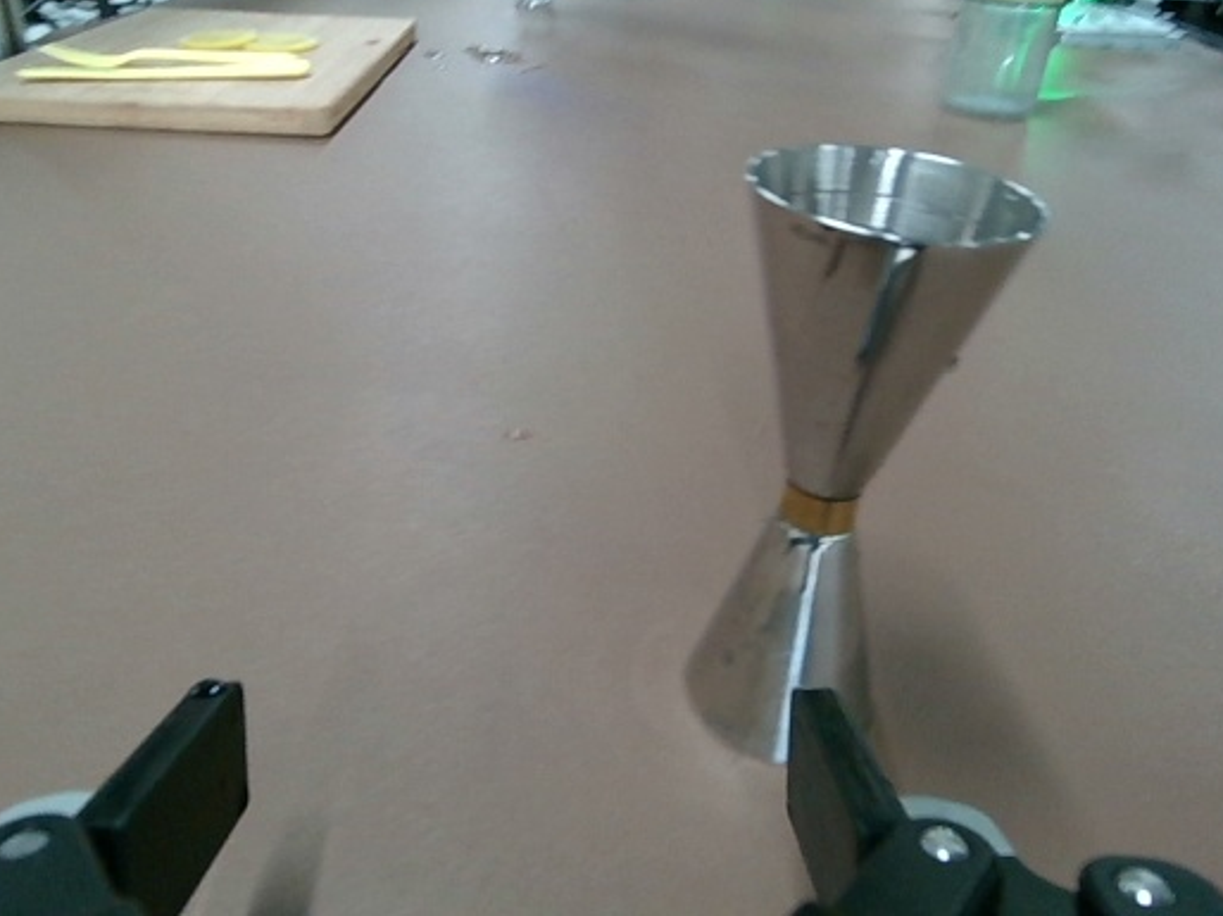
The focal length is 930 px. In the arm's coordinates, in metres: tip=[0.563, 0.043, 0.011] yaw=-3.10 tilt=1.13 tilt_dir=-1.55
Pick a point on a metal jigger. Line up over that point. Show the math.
Metal jigger: pixel (891, 248)
Spot straight below the gripper: (522, 789)
Offset right in the picture ≈ 0.049 m
Offset up in the picture ≈ 0.001 m
Picture right, in the arm's axes = (cos(yaw), sin(yaw)) = (cos(-3.10), sin(-3.10)) = (-0.999, -0.042)
Picture up, in the arm's axes = (-sin(yaw), cos(yaw)) = (0.042, -0.999)
Move = offset right × picture right + offset up × picture up = 0.049 × (-0.999, -0.042) + 0.001 × (0.042, -0.999) = (-0.049, -0.003) m
New position = tip + move = (0.563, 0.043) + (-0.049, -0.003) = (0.514, 0.040) m
Length of the move = √((-0.049)² + (-0.003)²) = 0.049 m
Already lined up (within 0.02 m)? 0.049 ≥ 0.02, so no
